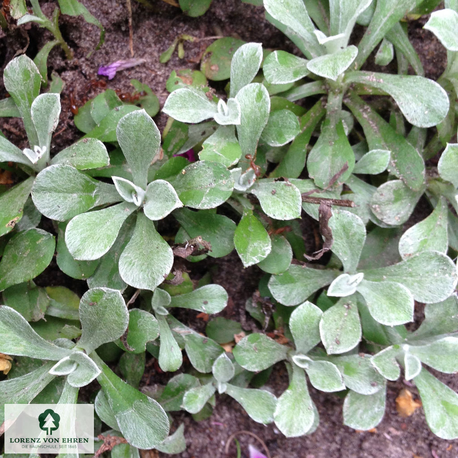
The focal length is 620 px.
Q1. Quick one: depth of the purple flower debris at 119,66?
A1. Roughly 16.2 cm.

Q2. What's your best estimate of how long the purple flower debris at 119,66 is?
A2. 1.3 cm, roughly.

Q3. Estimate depth: the dry leaf fragment at 406,403.
A3. I'd say 16.7 cm.

